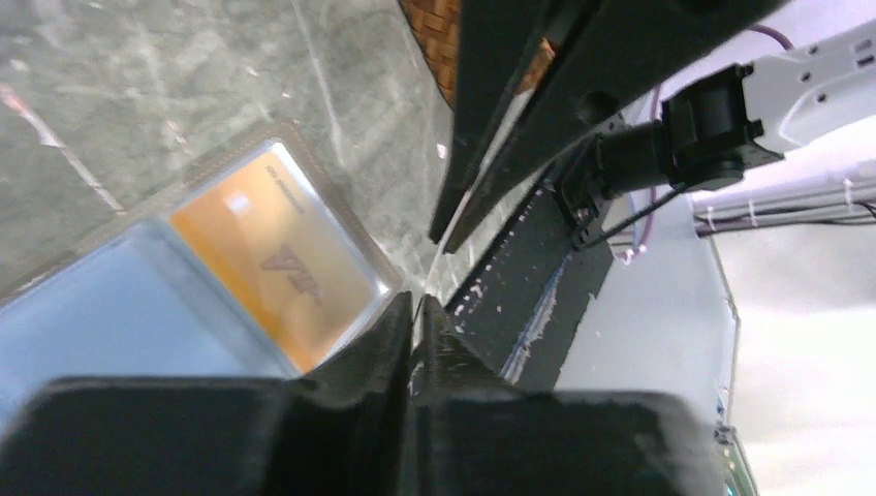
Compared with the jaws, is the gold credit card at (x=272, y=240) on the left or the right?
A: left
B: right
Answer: A
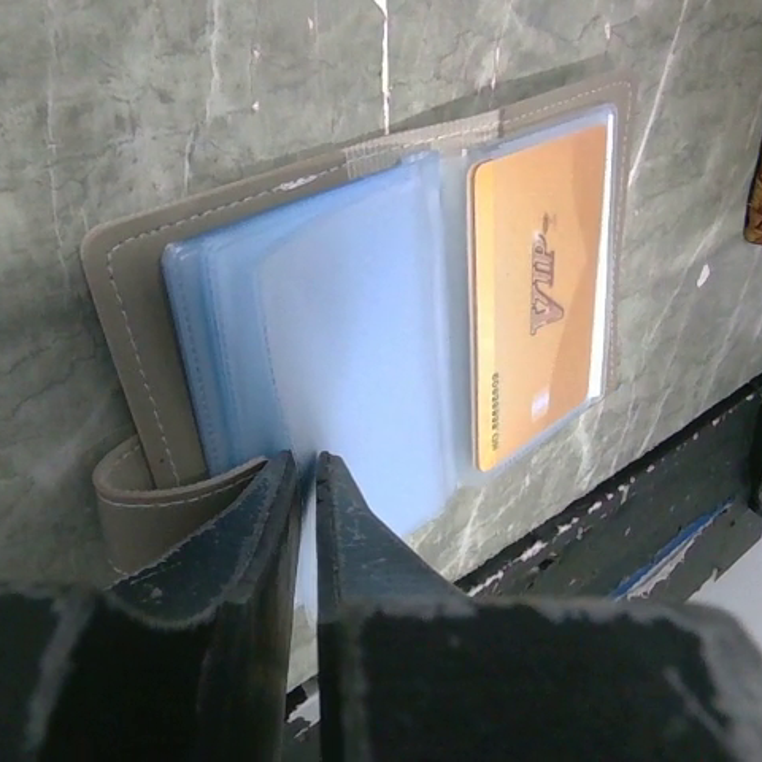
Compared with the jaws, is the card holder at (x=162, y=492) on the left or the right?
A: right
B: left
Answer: B
